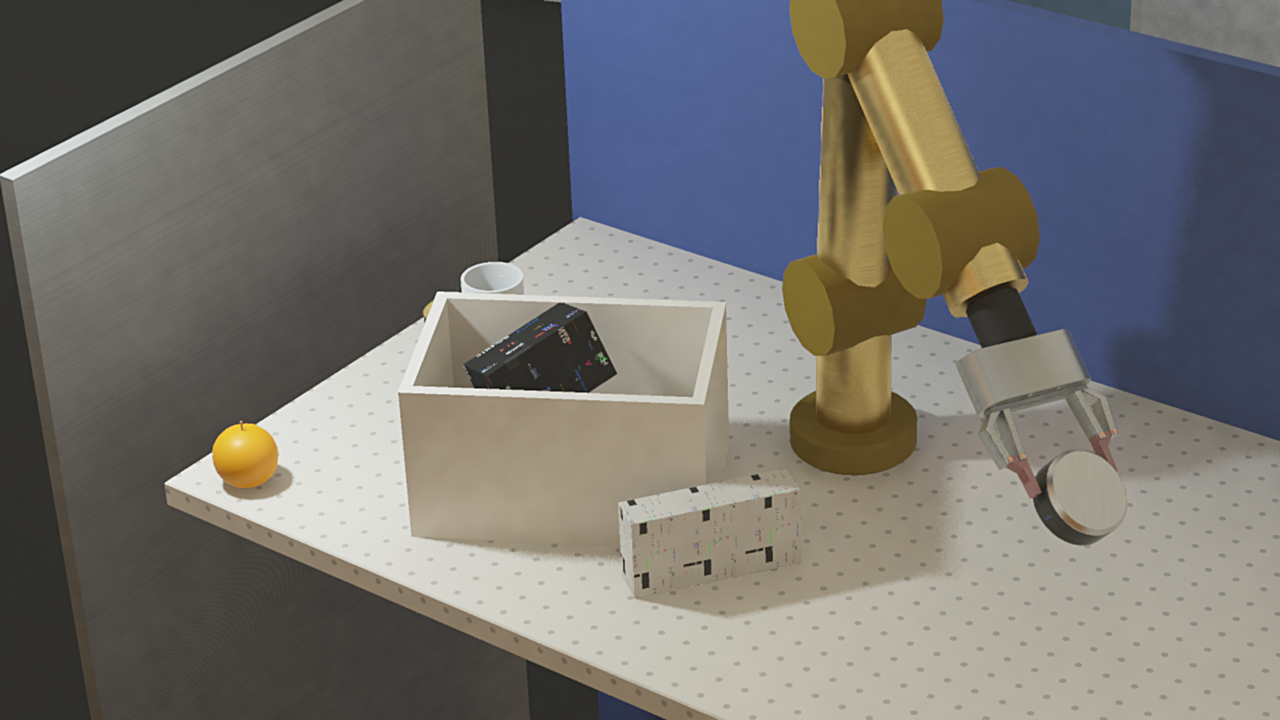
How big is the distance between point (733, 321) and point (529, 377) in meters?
0.442

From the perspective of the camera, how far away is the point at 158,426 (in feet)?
10.283

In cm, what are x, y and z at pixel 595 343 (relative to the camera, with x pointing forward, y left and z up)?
(282.8, 4.5, 1.7)

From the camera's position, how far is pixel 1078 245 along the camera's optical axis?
2977mm

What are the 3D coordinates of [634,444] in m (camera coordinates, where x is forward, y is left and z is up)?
(2.740, 0.005, -0.082)

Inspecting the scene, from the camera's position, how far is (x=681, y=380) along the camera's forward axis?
291.8cm

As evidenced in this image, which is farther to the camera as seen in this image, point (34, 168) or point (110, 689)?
point (110, 689)

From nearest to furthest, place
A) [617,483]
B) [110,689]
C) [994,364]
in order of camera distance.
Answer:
[994,364] < [617,483] < [110,689]

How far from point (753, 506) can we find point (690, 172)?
2.176 ft

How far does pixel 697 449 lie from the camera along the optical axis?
273.4cm

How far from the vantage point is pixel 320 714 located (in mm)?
3535

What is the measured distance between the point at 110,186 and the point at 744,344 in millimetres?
715

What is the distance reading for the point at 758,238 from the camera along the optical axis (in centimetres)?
325.2

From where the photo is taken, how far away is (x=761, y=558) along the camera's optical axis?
108.26 inches

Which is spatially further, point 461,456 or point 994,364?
point 461,456

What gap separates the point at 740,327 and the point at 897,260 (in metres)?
0.522

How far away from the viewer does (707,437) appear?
9.023ft
